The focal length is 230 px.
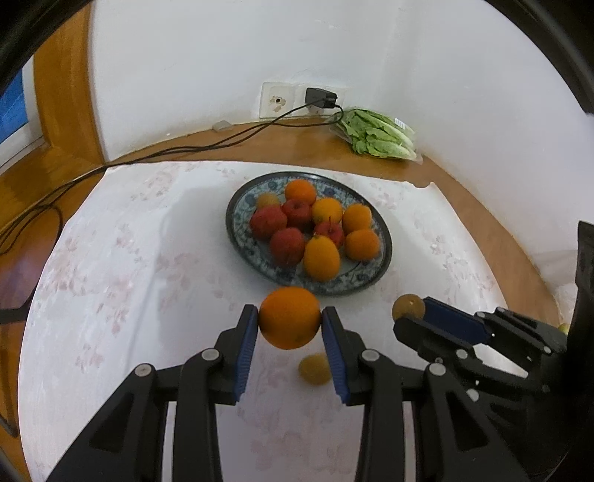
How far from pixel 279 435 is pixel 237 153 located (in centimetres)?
36.8

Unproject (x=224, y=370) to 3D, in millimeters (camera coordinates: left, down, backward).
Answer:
(22, 42, -72)

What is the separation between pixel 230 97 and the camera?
0.363m

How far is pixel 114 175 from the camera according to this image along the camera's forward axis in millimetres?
258

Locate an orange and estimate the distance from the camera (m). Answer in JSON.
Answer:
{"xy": [289, 317], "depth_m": 0.110}

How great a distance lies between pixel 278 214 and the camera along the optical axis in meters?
0.202

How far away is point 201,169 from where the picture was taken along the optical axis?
29.2cm

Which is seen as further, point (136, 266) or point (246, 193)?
point (246, 193)

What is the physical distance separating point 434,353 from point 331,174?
0.291 meters

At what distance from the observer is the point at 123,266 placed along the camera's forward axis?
0.568ft

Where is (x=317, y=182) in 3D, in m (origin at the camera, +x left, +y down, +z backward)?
(-0.039, -0.090, -0.281)

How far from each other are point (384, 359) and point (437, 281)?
0.212 meters

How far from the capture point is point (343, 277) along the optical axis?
204 mm

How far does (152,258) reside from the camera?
0.185 m

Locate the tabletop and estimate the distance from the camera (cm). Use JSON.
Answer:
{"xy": [111, 296], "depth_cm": 15.3}

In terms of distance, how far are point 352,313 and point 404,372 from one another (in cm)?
12.1

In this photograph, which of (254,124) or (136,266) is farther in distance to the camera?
(254,124)

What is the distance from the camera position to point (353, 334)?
3.64 inches

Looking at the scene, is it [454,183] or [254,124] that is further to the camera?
[454,183]
